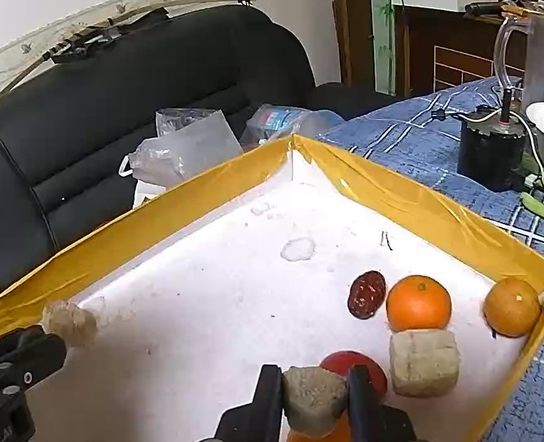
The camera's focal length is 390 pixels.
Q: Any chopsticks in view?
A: no
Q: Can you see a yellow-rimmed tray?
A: yes
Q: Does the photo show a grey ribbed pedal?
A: no
